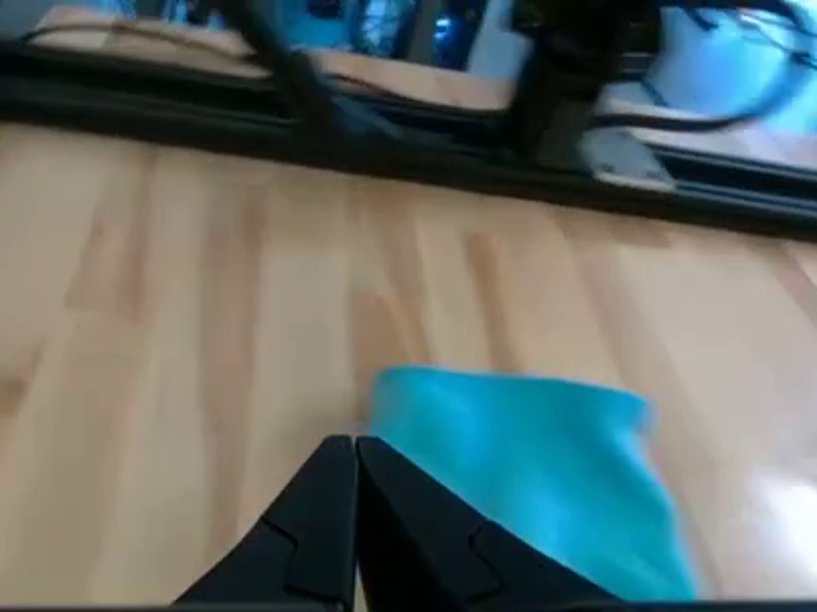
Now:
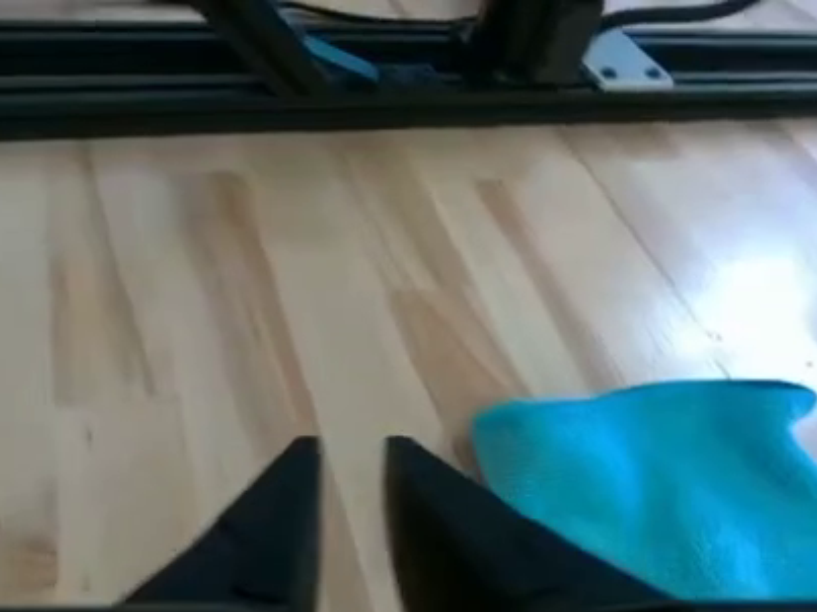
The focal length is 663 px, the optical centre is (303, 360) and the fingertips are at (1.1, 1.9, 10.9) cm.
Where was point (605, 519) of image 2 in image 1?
[440, 458]
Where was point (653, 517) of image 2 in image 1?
[485, 471]
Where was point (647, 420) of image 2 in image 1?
[511, 401]
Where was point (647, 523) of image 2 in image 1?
[478, 473]
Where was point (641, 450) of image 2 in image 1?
[498, 421]
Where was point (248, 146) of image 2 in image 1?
[282, 172]
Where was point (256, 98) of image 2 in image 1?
[294, 137]
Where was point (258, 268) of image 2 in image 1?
[252, 253]
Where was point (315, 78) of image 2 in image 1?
[339, 129]
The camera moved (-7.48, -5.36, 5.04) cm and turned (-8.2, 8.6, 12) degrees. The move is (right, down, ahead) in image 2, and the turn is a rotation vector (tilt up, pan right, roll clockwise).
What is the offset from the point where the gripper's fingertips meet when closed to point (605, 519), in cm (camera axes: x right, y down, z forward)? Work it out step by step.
Match in image 1: (440, 458)
Lens distortion: small
Without the rotation = (440, 458) rotated by (8.2, -8.6, -12) degrees = (345, 342)
Disparity in x = 345 - 605 = -260 px
Pixels from centre = 345 - 303 = 42 px
Depth = (focal length × move right - pixels from centre × move ahead) / disparity = (663 × (-7.48) - 42 × 5.04) / (-260) = (-4959.24 - 211.68) / (-260) = -5170.92 / (-260) = 19.9 cm
Right of the camera = (x - centre x) × depth / focal length = (605 - 303) × 19.9 / 663 = 9.1 cm
Down from the camera = (y - centre y) × depth / focal length = (519 - 360) × 19.9 / 663 = 4.8 cm
Offset = (right, down, depth) - fingertips = (9.1, 4.8, 19.9) - (1.1, 1.9, 10.9) = (8.0, 2.9, 9.0) cm
Between the fingers? no
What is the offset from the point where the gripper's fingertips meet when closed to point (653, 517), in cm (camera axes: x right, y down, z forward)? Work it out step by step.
Match in image 1: (485, 471)
Lens distortion: small
Without the rotation = (485, 471) rotated by (8.2, -8.6, -12) degrees = (389, 345)
Disparity in x = 389 - 653 = -264 px
Pixels from centre = 389 - 303 = 86 px
Depth = (focal length × move right - pixels from centre × move ahead) / disparity = (663 × (-7.48) - 86 × 5.04) / (-264) = (-4959.24 - 433.44) / (-264) = -5392.68 / (-264) = 20.4 cm
Right of the camera = (x - centre x) × depth / focal length = (653 - 303) × 20.4 / 663 = 10.8 cm
Down from the camera = (y - centre y) × depth / focal length = (517 - 360) × 20.4 / 663 = 4.8 cm
Offset = (right, down, depth) - fingertips = (10.8, 4.8, 20.4) - (1.1, 1.9, 10.9) = (9.7, 2.9, 9.5) cm
Between the fingers? no
